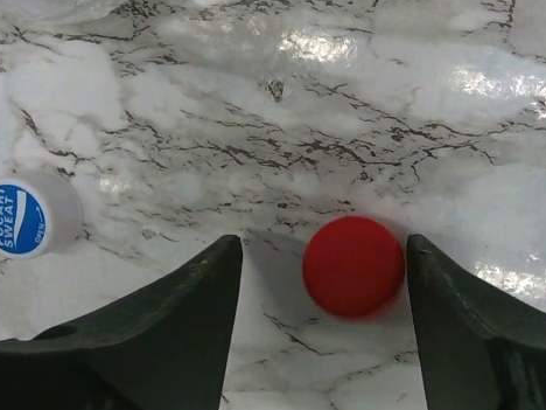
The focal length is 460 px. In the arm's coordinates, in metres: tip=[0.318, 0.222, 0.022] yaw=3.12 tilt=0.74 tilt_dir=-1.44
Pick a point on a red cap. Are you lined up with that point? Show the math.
Red cap: at (352, 263)
Where the gripper would land if lowered straight down: (322, 247)
Error right in the picture ≈ 0.011 m
Error up in the picture ≈ -0.003 m
Picture right, in the arm's axes = (cos(yaw), sin(yaw)) = (cos(3.12), sin(3.12)) = (-1.000, 0.022)
Picture up, in the arm's axes = (-sin(yaw), cos(yaw)) = (-0.022, -1.000)
Move = error right · picture right + error up · picture up = 0.011 · (-1.000, 0.022) + (-0.003) · (-0.022, -1.000) = (-0.011, 0.003) m
Target = tip + move = (0.318, 0.222) + (-0.011, 0.003) = (0.307, 0.225) m
Length of the move = √((-0.011)² + 0.003²) = 0.011 m
Lined up (within 0.02 m)? 0.011 < 0.02, so yes
